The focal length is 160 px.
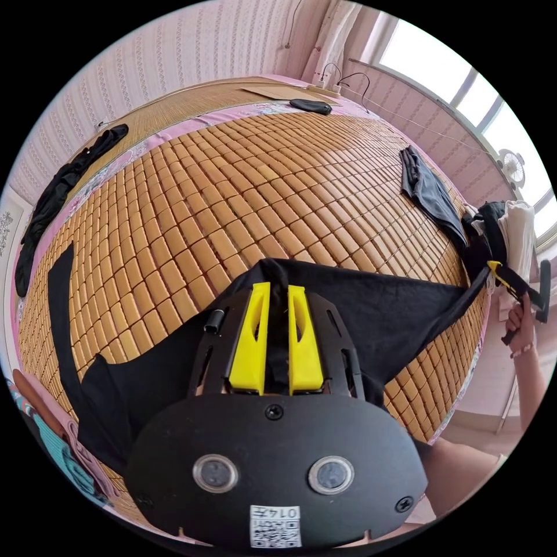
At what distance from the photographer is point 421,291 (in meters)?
0.228

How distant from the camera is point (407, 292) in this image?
0.224 m

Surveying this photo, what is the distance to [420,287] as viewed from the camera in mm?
229

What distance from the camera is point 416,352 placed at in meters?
0.196

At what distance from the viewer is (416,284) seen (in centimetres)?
23.0

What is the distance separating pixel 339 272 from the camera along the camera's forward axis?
0.686 feet
